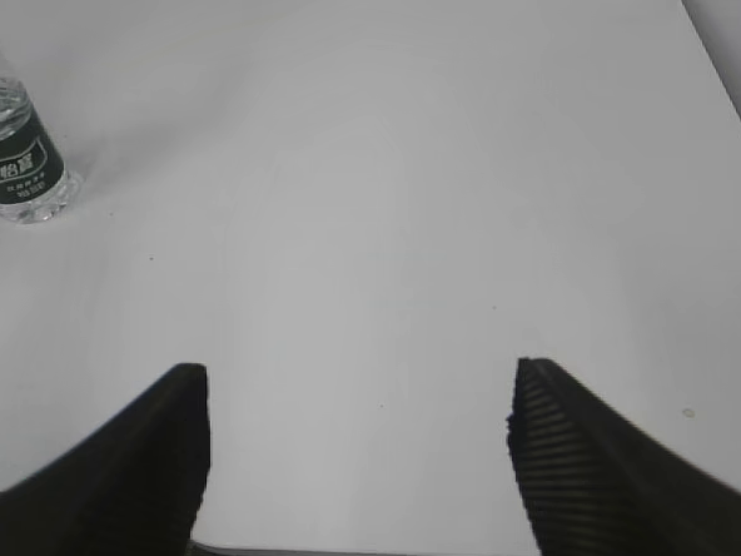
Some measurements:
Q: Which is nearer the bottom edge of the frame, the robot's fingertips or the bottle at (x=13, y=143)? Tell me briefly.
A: The robot's fingertips are nearer the bottom of the frame than the bottle at (x=13, y=143).
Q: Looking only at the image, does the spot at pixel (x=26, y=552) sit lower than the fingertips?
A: Yes.
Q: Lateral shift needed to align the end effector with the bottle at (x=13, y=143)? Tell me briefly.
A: Close to 8.2 inches to the left.
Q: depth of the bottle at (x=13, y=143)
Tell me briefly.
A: Approximately 14.9 inches.
